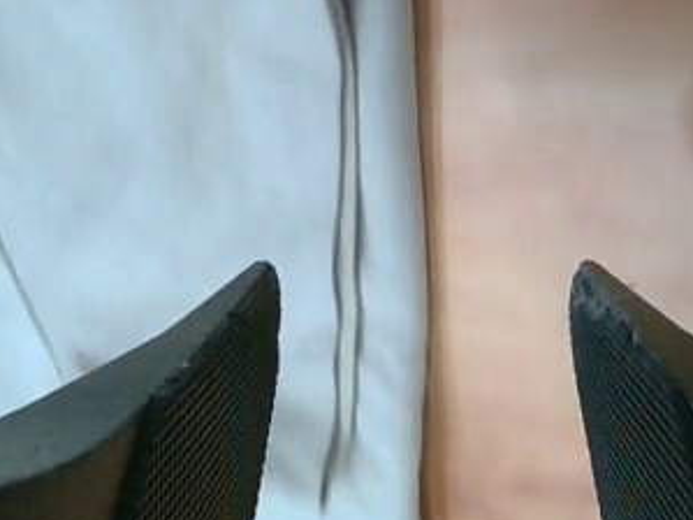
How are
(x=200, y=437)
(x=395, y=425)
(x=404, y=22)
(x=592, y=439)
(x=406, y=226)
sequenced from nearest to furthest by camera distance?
(x=200, y=437)
(x=592, y=439)
(x=404, y=22)
(x=406, y=226)
(x=395, y=425)

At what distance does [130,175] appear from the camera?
9.50 inches

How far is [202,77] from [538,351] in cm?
10.4

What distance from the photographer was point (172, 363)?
102mm

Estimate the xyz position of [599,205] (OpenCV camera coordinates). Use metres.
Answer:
(0.051, -0.011, 0.177)

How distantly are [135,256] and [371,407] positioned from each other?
0.07m

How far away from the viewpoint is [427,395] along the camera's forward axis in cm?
23.7

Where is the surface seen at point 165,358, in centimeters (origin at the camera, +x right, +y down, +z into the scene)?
(-2.0, 1.1, 10.4)

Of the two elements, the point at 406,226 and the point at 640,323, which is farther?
the point at 406,226

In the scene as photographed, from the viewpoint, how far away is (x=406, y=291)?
8.45 inches

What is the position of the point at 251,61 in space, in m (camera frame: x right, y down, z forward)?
(-0.022, -0.046, 0.207)

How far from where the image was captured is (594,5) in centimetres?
15.6

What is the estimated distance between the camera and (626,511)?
111 mm

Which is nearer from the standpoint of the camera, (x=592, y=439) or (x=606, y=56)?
(x=592, y=439)

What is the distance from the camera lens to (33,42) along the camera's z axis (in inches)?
10.06

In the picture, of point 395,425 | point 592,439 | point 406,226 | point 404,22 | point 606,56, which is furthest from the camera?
point 395,425

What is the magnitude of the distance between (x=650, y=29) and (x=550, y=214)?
1.85 inches

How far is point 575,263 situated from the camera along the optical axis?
18.8 cm

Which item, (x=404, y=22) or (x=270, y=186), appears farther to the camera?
(x=270, y=186)

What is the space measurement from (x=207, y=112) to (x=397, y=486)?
109 mm

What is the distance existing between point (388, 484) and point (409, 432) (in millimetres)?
19

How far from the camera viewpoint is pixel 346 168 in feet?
0.66

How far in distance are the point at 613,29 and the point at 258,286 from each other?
0.260ft
